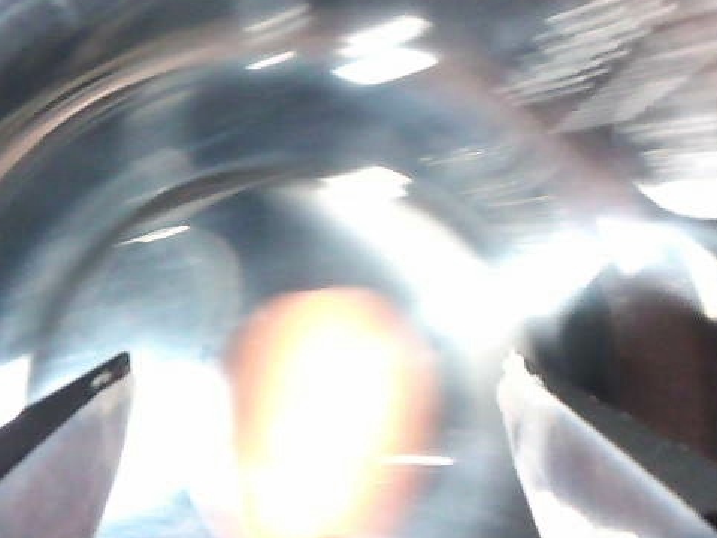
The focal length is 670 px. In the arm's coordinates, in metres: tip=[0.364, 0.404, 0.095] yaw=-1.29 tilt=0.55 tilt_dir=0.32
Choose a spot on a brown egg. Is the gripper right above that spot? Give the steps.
Brown egg: at (330, 372)
Where the gripper would land: (321, 368)
Offset right in the image ≈ 0.002 m
Offset up in the image ≈ -0.001 m
Image right, in the arm's axes = (cos(yaw), sin(yaw)) = (cos(-1.29), sin(-1.29)) = (0.277, -0.961)
Image up, in the arm's axes = (-sin(yaw), cos(yaw)) = (0.961, 0.277)
Move = offset right * image right + offset up * image up = 0.002 * (0.277, -0.961) + (-0.001) * (0.961, 0.277) = (0.000, -0.002) m
Target = tip + move = (0.364, 0.404) + (0.000, -0.002) = (0.364, 0.402) m
Length of the move = sqrt(0.000^2 + (-0.002)^2) = 0.002 m
Lined up (within 0.02 m)? 0.002 < 0.02, so yes
